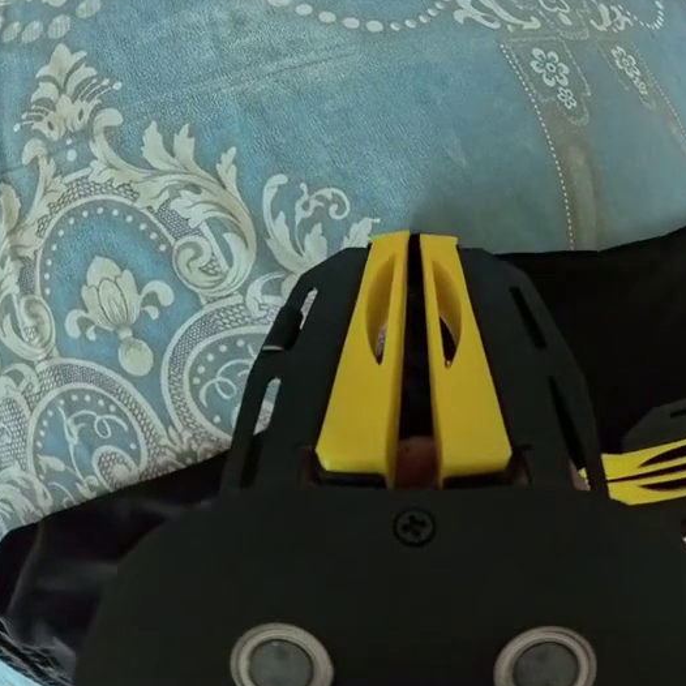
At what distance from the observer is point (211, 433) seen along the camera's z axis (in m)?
0.232

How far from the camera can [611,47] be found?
24.1 cm

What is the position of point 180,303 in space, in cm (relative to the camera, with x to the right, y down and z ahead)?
(-10.2, -2.1, 22.2)

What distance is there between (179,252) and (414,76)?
0.696 ft

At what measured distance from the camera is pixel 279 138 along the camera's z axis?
0.217 meters

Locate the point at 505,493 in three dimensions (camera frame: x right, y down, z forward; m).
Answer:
(0.025, 0.026, 0.055)

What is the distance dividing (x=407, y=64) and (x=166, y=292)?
0.239 m

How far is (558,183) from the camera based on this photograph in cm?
24.6

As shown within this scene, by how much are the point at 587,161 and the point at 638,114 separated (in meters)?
0.126

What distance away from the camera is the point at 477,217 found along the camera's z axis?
0.788ft

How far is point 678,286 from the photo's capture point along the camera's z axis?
252 mm

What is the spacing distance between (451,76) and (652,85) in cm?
29.8

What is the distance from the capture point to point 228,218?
0.219m

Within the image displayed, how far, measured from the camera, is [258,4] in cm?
20.0

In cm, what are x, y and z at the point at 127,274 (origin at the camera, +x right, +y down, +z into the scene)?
(-14.0, -3.6, 21.5)

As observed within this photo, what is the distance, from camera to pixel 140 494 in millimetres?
223

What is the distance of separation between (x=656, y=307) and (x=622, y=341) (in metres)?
0.057

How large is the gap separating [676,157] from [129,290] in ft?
1.793
